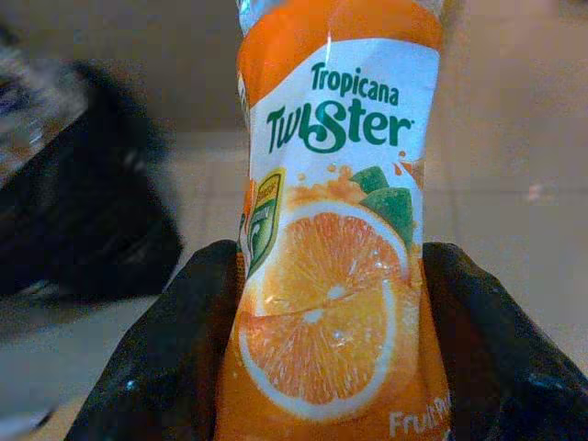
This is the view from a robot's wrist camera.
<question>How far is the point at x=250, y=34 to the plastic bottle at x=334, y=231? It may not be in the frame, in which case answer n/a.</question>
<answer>5.6 centimetres.</answer>
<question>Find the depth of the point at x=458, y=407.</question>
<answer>6.7 centimetres.</answer>
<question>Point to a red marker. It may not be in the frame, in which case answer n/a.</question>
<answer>n/a</answer>
